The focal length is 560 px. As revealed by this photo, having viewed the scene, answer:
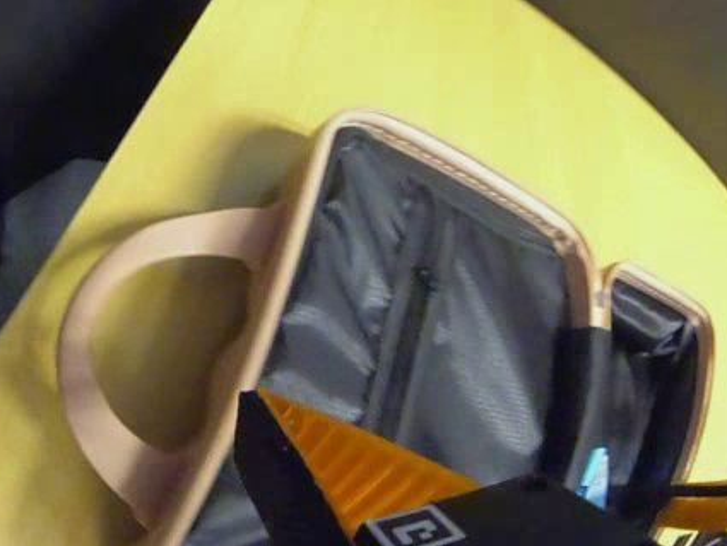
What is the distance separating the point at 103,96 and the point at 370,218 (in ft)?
1.88

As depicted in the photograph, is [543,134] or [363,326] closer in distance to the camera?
[363,326]

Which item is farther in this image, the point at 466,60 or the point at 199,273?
the point at 466,60

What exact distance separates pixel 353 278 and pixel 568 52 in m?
0.58

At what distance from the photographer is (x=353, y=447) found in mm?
125

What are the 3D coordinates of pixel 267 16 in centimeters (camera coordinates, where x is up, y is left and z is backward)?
(23.1, 6.5, -39.8)

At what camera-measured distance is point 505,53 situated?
0.57 metres

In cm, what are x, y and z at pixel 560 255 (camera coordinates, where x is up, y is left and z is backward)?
(0.6, -14.9, -39.1)

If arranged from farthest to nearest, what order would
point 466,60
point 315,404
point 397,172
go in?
point 466,60, point 397,172, point 315,404

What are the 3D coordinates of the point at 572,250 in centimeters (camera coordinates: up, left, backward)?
(0.9, -15.8, -38.8)

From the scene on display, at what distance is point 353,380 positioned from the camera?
27.1 cm

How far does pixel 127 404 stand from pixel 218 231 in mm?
106

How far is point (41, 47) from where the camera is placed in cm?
50.0

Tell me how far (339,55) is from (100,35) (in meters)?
0.35

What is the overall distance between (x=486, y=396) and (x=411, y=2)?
0.43m

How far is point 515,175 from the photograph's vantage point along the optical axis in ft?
1.63

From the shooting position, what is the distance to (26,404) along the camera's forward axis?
0.22 m

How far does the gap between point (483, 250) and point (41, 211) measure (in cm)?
91.6

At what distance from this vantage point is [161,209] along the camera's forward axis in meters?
0.30

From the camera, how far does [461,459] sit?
0.973 feet

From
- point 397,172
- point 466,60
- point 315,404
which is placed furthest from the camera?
point 466,60

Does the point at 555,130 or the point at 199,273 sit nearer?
the point at 199,273

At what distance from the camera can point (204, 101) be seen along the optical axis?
337mm
